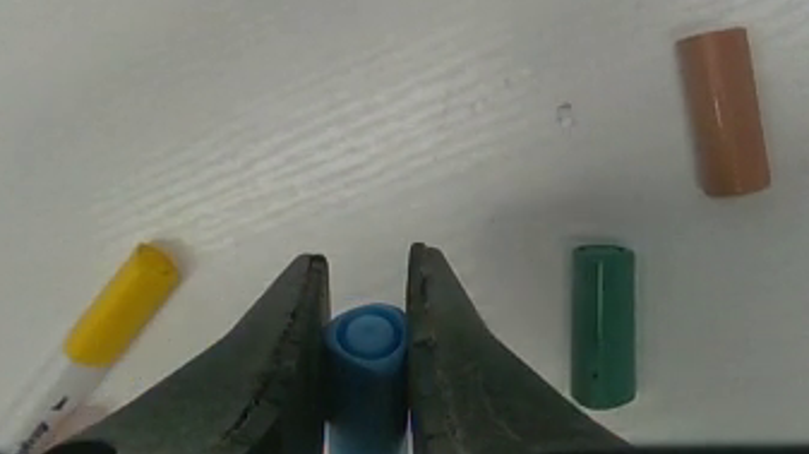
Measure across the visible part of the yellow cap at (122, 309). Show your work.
Actual span ≈ 3.3 cm
Opposite edges: (80, 364), (164, 256)
Span in pixels = √((164 - 80)² + (364 - 256)²) = 137 px
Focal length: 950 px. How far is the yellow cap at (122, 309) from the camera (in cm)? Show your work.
Depth = focal length · actual span / span in pixels = 950 · 3.3 / 137 = 22.9 cm
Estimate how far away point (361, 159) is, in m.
0.203
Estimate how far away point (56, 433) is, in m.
0.227
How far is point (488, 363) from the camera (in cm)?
9.7
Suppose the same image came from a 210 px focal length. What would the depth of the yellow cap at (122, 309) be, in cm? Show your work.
Depth = focal length · actual span / span in pixels = 210 · 3.3 / 137 = 5.1 cm
